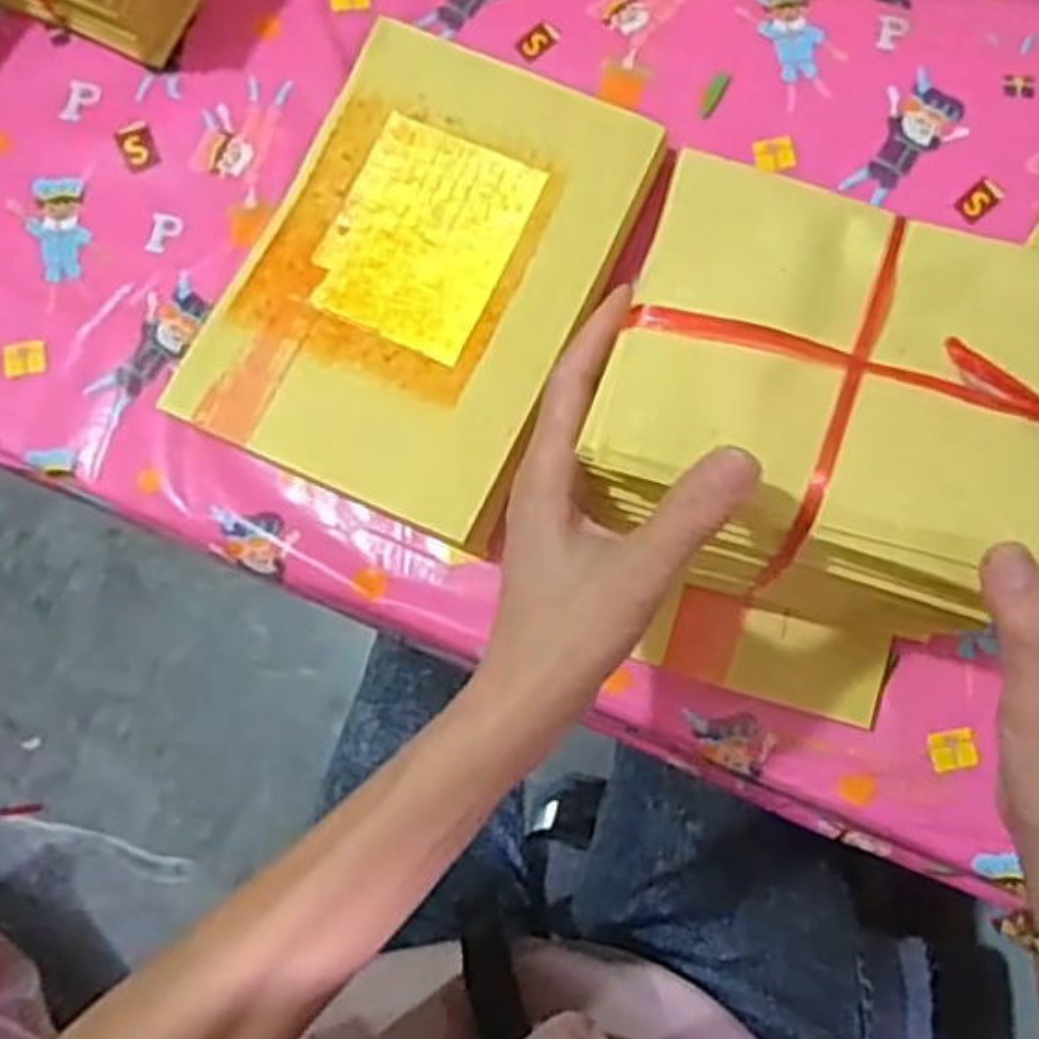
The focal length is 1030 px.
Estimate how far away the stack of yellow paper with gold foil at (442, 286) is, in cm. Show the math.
Edges: (507, 63), (310, 483)
Actual span ≈ 23.2 cm
Span in pixels = √((507 - 310)² + (483 - 63)²) = 464 px
Depth = focal length × actual span / span in pixels = 1030 × 23.2 / 464 = 51.5 cm
